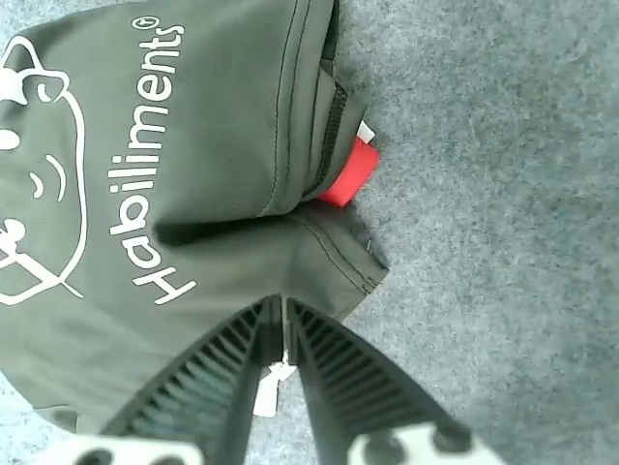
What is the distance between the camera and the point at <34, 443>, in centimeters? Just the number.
30.3
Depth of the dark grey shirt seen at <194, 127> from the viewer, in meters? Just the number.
0.178
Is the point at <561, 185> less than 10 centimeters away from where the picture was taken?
No
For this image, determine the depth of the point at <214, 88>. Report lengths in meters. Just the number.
0.187
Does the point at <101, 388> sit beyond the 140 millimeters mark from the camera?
Yes
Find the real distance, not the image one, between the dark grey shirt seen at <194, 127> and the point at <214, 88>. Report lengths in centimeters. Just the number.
2.2
